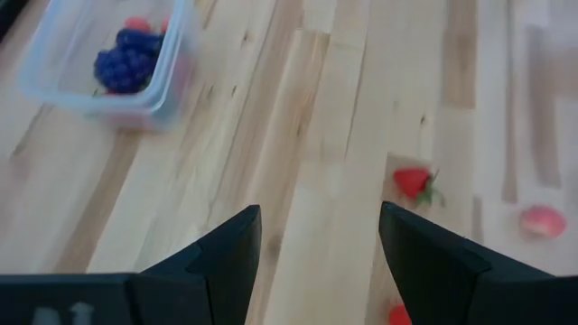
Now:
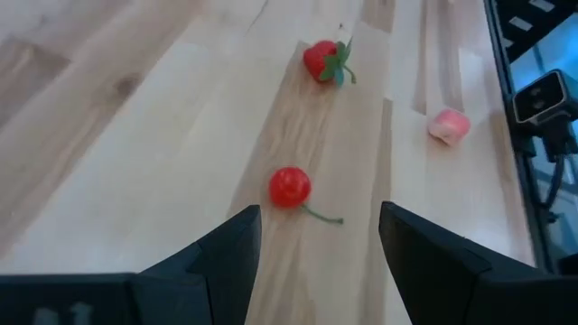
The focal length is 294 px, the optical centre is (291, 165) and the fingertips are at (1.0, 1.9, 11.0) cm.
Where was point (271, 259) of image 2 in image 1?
out of view
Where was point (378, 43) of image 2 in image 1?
[462, 129]
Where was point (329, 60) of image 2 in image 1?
[420, 193]
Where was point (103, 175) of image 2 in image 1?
out of view
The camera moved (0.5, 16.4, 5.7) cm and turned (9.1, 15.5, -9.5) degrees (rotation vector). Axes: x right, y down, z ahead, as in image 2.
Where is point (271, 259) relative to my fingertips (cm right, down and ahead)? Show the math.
Match in image 1: out of view, so can't triangulate
Estimated depth ≈ 16.9 cm
Right of the camera = (x - centre x) · depth / focal length = (271 - 291) · 16.9 / 294 = -1.1 cm
Down from the camera = (y - centre y) · depth / focal length = (259 - 165) · 16.9 / 294 = 5.4 cm
Offset = (right, down, depth) - fingertips = (-1.1, 5.4, 16.9) - (1.0, 1.9, 11.0) = (-2.1, 3.5, 5.9) cm
Is that point where the fingertips would close? no
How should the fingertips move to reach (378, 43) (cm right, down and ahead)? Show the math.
Match in image 1: (462, 129)
Lens distortion: small
Without the rotation = (462, 129) rotated by (-9.1, -15.5, 9.5) degrees = (368, 197)
Disparity in y = 197 - 43 = 154 px
Pixels from centre = 197 - 165 = 32 px
Depth = (focal length · move down - pixels from centre · move ahead) / disparity = (294 · 16.4 - 32 · 5.7) / 154 = (4821.6 - 182.4) / 154 = 4639.2 / 154 = 30.1 cm
Right of the camera = (x - centre x) · depth / focal length = (378 - 291) · 30.1 / 294 = 8.9 cm
Down from the camera = (y - centre y) · depth / focal length = (43 - 165) · 30.1 / 294 = -12.5 cm
Offset = (right, down, depth) - fingertips = (8.9, -12.5, 30.1) - (1.0, 1.9, 11.0) = (7.9, -14.4, 19.1) cm
Is that point where the fingertips would close? no
